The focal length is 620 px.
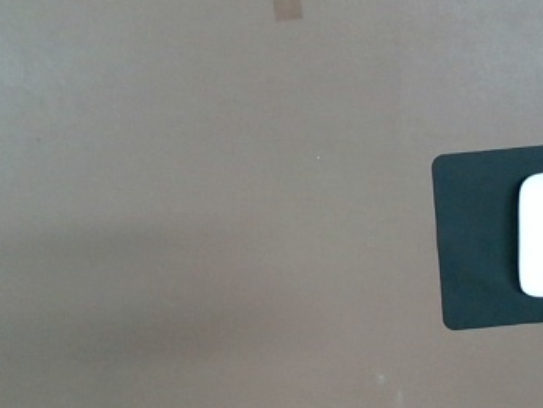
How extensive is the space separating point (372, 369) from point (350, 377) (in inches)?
0.87

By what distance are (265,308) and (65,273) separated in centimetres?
18.6

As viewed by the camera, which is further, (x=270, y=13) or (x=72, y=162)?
(x=72, y=162)

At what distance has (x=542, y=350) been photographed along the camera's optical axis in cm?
54.8

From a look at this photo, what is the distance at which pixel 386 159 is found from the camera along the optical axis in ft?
1.766

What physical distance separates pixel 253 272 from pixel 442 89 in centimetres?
23.4

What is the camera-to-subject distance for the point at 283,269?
0.561 meters

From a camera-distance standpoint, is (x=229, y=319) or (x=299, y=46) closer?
(x=299, y=46)

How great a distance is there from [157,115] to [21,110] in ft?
0.399

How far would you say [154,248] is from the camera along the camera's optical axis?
57.0 centimetres

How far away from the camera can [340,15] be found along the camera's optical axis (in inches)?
20.66

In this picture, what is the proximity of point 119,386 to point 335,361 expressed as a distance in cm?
20.4

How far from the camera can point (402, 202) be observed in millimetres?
542

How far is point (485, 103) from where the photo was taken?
523mm

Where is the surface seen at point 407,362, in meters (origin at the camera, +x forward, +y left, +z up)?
(0.562, -0.127, -0.147)

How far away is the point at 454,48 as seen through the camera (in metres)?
0.519

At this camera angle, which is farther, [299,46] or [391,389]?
[391,389]

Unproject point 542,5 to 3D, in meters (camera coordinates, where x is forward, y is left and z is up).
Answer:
(0.507, -0.232, 0.171)

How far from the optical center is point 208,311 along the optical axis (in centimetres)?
57.4

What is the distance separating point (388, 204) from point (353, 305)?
9.9 cm

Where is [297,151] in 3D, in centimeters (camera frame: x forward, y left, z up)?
(54.5, -2.4, 4.6)
